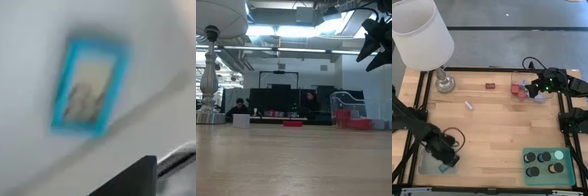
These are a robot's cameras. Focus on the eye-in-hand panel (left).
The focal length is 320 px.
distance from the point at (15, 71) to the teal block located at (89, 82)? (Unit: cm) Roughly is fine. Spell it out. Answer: four centimetres
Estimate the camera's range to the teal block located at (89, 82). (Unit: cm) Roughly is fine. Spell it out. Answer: twenty-two centimetres
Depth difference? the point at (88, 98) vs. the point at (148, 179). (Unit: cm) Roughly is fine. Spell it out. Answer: thirteen centimetres
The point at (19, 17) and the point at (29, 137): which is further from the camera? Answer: the point at (29, 137)
